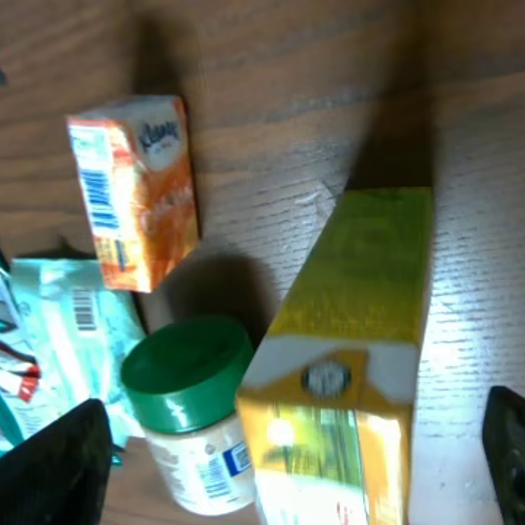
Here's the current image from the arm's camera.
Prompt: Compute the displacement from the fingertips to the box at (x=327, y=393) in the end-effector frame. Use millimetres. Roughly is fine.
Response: 9 millimeters to the right; 4 millimeters up; 7 millimeters forward

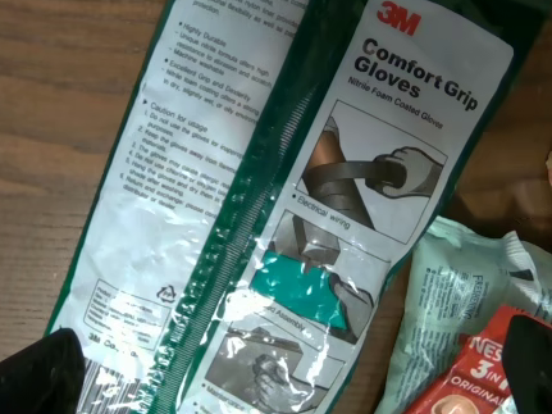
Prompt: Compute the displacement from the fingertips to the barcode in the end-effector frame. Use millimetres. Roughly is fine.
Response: 79 millimeters to the left; 82 millimeters down; 64 millimeters forward

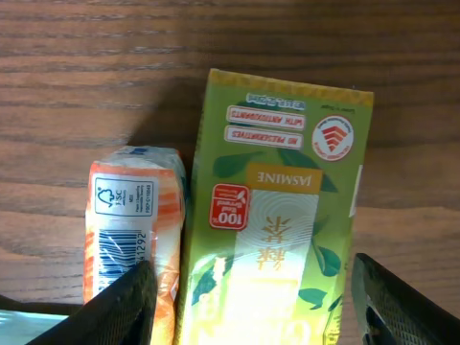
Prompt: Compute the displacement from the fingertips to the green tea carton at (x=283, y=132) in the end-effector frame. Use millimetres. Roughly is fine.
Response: 11 millimeters to the right; 41 millimeters up; 23 millimeters forward

